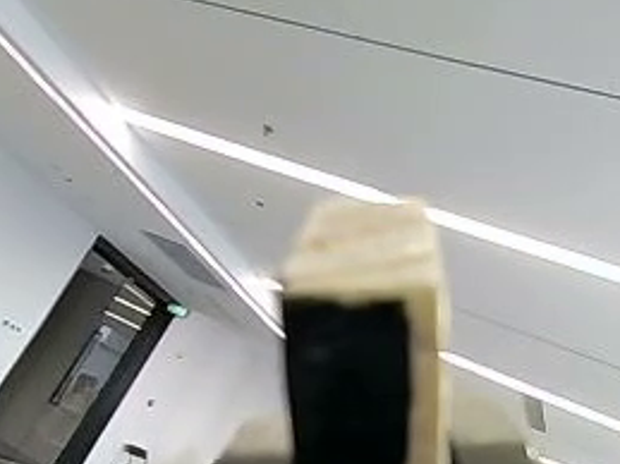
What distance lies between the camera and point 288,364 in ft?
0.200

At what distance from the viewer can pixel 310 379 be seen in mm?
60

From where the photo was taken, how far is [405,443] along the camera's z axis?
0.201ft

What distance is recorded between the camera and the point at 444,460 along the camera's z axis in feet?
0.205
